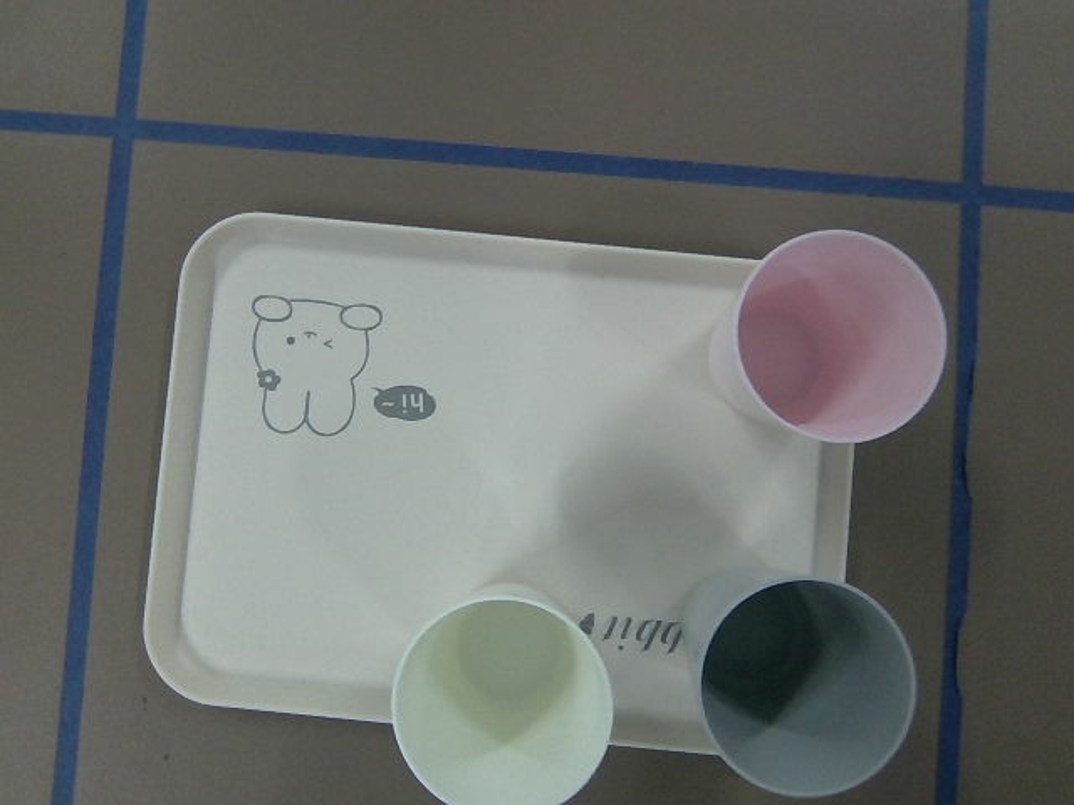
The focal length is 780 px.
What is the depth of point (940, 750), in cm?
35.5
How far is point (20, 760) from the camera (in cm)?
35.2
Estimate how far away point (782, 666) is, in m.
0.348
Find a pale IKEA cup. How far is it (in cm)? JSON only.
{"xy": [500, 691], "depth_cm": 35.2}
